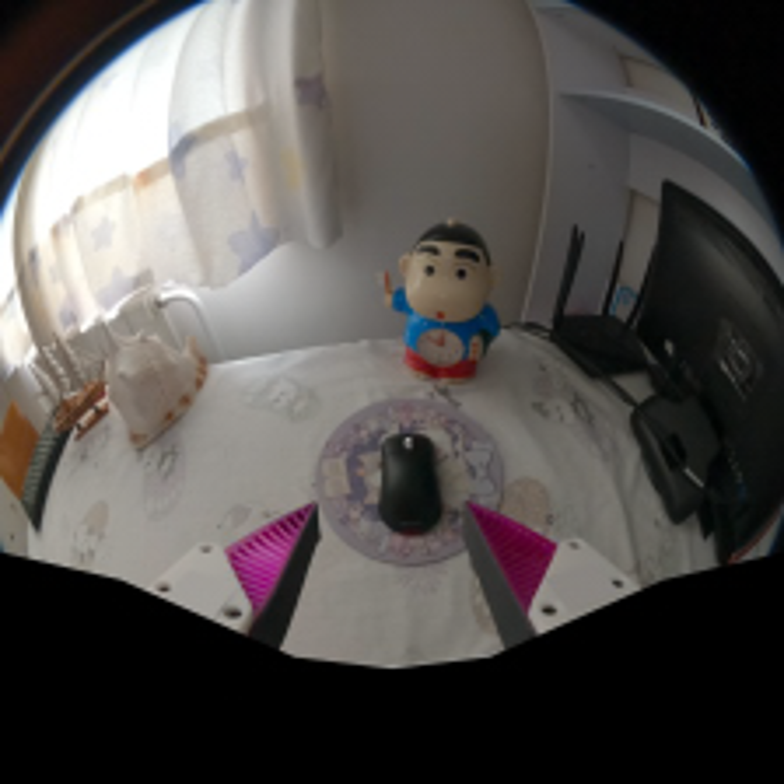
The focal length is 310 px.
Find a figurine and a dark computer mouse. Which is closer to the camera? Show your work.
Figurine: pixel (449, 323), depth ≈ 37.8 cm
Dark computer mouse: pixel (411, 502), depth ≈ 30.3 cm
Depths: 30.3 < 37.8
Closer to the camera: dark computer mouse
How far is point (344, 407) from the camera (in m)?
0.42
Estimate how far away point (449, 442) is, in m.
0.38
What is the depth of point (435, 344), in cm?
40.9
